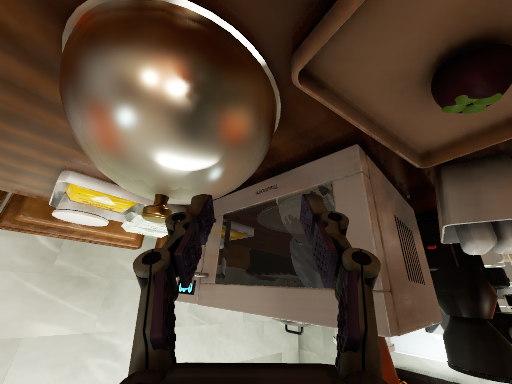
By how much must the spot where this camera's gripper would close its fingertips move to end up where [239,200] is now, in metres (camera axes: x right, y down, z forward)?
(-0.037, 0.001, 0.329)

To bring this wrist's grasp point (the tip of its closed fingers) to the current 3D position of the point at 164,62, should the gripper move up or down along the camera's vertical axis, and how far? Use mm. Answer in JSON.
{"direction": "up", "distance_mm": 120}

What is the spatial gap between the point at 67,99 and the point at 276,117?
0.220 metres

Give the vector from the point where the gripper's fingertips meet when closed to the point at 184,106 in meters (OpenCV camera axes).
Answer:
(-0.060, -0.089, 0.038)

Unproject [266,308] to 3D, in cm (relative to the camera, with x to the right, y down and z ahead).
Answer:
(1.6, 17.7, 32.6)

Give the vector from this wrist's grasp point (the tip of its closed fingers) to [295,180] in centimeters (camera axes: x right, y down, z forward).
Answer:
(6.8, -3.8, 23.3)

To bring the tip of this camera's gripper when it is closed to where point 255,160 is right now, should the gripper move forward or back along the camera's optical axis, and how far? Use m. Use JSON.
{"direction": "forward", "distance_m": 0.116}

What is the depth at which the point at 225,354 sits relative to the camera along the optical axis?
181.8cm

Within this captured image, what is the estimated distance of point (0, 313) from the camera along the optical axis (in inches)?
41.27

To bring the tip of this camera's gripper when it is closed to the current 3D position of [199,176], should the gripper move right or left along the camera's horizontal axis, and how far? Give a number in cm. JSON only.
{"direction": "left", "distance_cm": 5.8}

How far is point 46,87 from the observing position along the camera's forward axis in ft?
0.885

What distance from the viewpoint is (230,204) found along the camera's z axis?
1.598ft

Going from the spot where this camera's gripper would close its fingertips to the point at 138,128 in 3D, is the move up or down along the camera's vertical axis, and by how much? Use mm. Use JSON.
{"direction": "up", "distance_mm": 71}

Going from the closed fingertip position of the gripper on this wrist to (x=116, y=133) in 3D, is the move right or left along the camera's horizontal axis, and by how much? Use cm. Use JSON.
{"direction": "left", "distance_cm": 11.9}

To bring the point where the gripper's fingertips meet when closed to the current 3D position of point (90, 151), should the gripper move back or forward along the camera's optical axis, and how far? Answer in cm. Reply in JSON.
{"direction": "forward", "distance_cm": 6.7}

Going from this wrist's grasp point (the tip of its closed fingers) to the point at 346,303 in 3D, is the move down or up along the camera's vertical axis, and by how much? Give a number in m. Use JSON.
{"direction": "down", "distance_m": 0.021}

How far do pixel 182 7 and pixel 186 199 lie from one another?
17.9cm

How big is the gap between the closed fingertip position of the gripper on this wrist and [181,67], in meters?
0.136

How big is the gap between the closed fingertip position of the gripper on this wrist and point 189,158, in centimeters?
9.9
